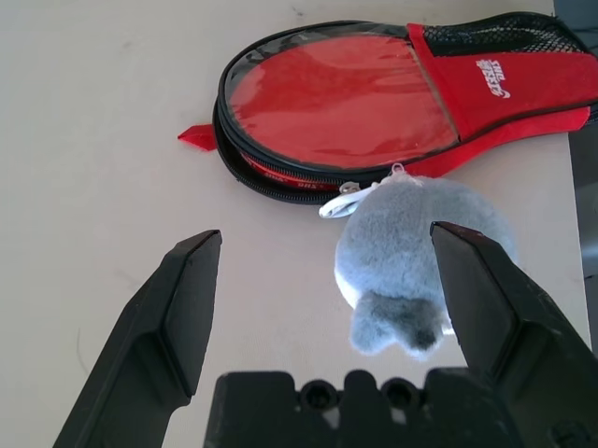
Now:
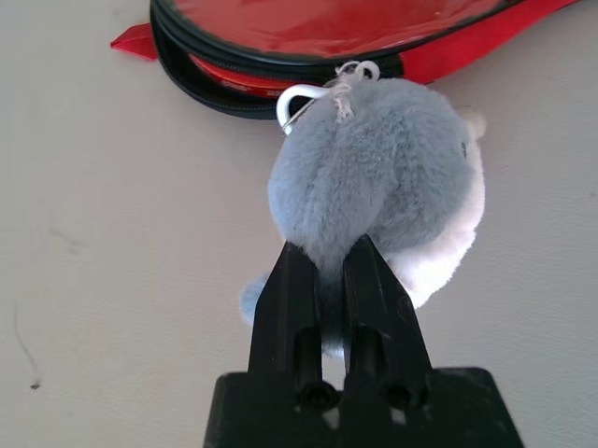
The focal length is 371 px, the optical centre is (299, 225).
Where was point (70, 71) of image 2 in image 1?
[141, 153]
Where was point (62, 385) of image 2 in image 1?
hidden
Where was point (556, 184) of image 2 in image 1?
hidden
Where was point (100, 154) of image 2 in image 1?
[160, 216]
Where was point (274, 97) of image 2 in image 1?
[303, 188]
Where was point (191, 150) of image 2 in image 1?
[234, 220]
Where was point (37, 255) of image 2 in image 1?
[100, 290]
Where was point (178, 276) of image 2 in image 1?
[219, 315]
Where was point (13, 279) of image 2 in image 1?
[76, 309]
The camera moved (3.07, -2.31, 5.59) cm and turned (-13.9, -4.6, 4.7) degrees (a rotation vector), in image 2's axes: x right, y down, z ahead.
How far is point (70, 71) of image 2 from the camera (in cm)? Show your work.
Match in image 1: (141, 153)
Lens distortion: small
Without the rotation = (141, 153) rotated by (13.9, 4.6, -4.7) degrees = (155, 70)
Disparity in x = 155 − 70 = 85 px
Pixels from centre = 155 − 299 = -144 px
Depth = (focal length × move right − pixels from centre × move ahead) ÷ disparity = (371 × 3.07 − (-144) × 5.59) ÷ 85 = (1138.97 − (-804.96)) ÷ 85 = 1943.93 ÷ 85 = 22.9 cm
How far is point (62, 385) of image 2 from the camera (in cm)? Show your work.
Match in image 1: hidden, so can't triangulate
Depth by eye ≈ 17.0 cm
